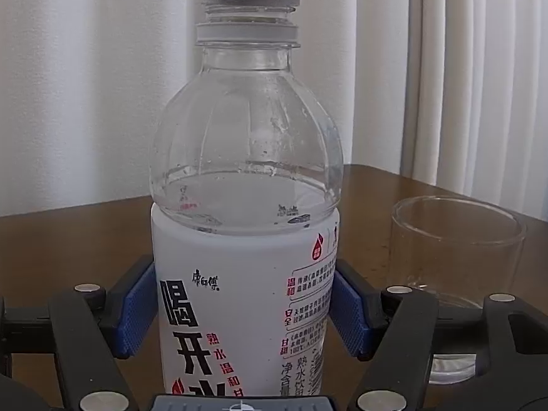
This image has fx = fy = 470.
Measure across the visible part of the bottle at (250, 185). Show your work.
Real size ≈ 5.4 cm
Edges: (150, 188), (341, 183)
Size in the image = √((341 − 150)² + (188 − 183)²) = 191 px
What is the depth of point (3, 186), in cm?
46.8
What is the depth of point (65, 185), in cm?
50.6
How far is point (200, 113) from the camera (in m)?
0.12
